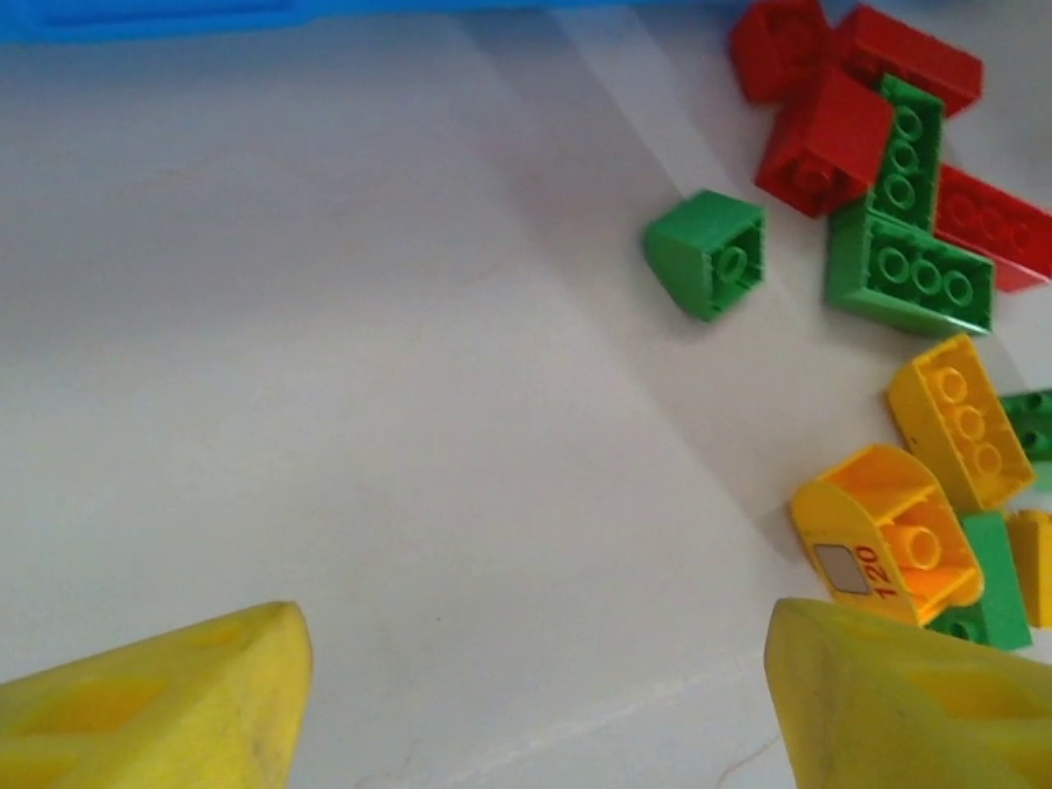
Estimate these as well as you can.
Which lies at the greater depth: the yellow brick at [950, 418] or the green brick at [702, 247]?
=> The yellow brick.
need width of the green brick at [702, 247]
=> Approximately 1.6 inches.
